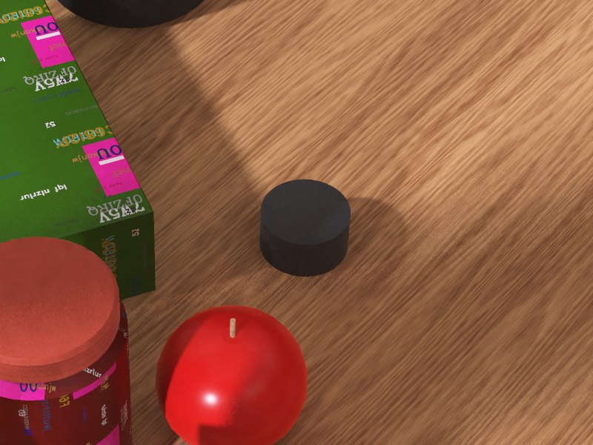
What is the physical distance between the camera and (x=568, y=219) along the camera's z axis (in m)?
1.03

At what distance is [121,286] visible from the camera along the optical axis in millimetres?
977

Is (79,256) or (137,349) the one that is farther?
(137,349)

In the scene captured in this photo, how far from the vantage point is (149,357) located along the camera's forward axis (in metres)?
0.96

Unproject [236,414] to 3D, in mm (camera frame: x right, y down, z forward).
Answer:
(-26, 83, 882)

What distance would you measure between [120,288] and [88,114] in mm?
86

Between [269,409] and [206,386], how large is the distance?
29 millimetres

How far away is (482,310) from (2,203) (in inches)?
9.25

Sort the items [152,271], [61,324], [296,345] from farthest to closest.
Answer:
[152,271]
[296,345]
[61,324]

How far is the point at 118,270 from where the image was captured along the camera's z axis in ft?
3.17

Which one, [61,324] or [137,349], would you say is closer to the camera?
[61,324]

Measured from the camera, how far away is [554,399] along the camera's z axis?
952mm

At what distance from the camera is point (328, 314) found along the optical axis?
3.225ft

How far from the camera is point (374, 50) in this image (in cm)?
111.4

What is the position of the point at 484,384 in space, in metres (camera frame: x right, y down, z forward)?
(0.088, 0.076, 0.957)

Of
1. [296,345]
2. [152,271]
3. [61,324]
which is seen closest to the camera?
[61,324]

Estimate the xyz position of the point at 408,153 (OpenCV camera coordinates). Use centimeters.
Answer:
(5.8, -3.6, 106.0)

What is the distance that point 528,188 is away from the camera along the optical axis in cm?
104.5

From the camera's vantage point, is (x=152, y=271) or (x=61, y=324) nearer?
(x=61, y=324)

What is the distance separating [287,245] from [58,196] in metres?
0.11

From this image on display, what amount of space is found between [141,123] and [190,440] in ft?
0.74

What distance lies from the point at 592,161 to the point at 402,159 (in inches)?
3.90

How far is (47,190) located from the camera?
37.55 inches
